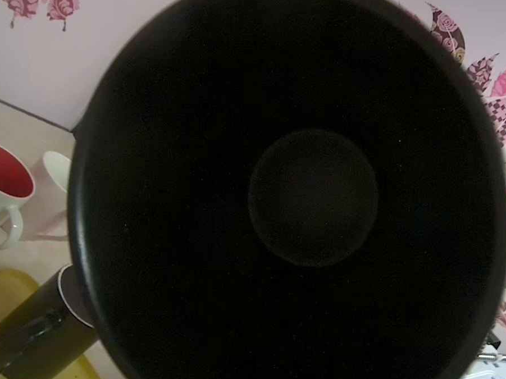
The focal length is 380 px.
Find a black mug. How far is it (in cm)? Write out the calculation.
Pixel: (39, 341)
Edges: (18, 306), (70, 364)
Size in pixels = √((70 - 18)² + (364 - 306)²) = 78 px
True size ≈ 7.3 cm
Distance = focal length · true size / size in pixels = 380 · 7.3 / 78 = 35.6 cm
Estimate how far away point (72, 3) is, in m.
0.704
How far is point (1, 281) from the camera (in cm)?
43.8
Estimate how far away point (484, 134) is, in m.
0.066
